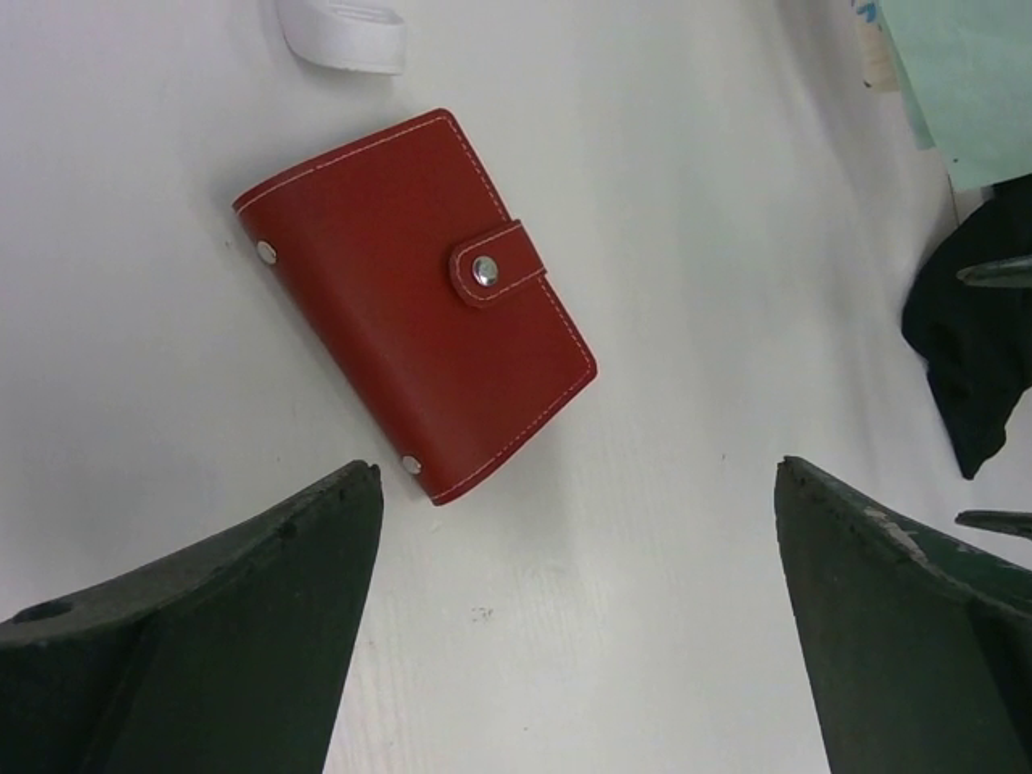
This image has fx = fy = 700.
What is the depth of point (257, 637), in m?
0.091
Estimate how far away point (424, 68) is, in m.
0.243
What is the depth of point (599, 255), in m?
0.284
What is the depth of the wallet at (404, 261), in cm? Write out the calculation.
Real span ≈ 10.3 cm
Endpoints: (334, 151), (522, 444)
Apparent span = √((522 - 334)² + (444 - 151)²) = 348 px
Depth = focal length · real span / apparent span = 700 · 10.3 / 348 = 20.7 cm
